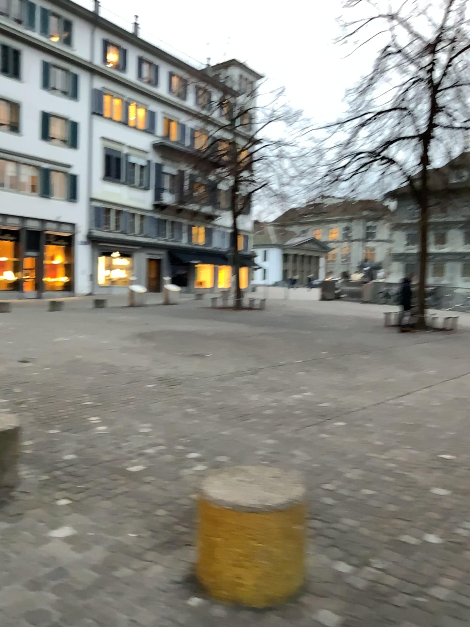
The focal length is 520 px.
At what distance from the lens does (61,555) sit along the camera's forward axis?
98.6 inches

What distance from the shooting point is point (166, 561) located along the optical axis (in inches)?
97.5

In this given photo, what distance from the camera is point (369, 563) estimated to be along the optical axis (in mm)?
2496

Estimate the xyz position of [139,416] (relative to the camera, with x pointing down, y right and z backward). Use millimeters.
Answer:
(1023, -881, -4879)

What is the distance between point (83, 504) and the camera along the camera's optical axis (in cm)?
305

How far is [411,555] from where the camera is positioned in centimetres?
258

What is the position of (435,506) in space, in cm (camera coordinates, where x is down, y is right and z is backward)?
(121, 122, -316)

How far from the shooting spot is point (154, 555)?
8.26ft

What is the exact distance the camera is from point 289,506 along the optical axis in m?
2.12

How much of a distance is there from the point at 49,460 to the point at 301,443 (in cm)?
195

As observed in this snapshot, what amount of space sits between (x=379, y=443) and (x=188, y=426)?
5.37ft

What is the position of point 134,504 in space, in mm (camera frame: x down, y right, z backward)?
(1160, -583, -3066)

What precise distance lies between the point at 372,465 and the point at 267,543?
79.1 inches

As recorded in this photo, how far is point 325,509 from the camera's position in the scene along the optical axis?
3.10 meters

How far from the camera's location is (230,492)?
2.30 metres
